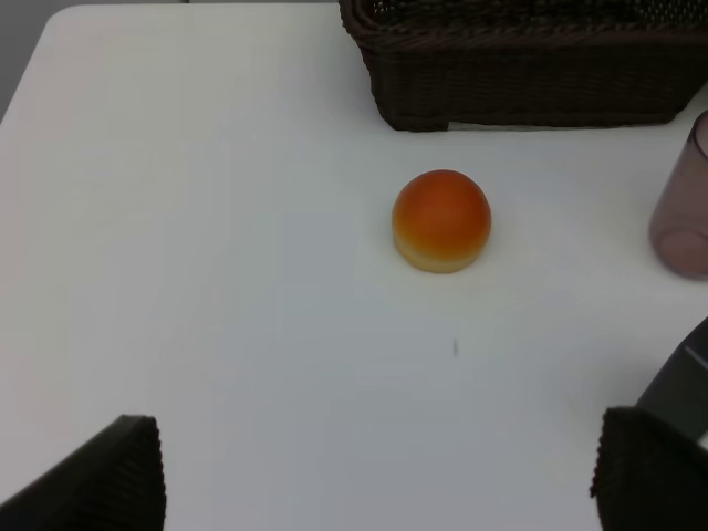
Is the fruit small enough across to fit a 10 cm opening? Answer: Yes
What depth does the camera see the cup at? No need to be exact. Answer: 41 cm
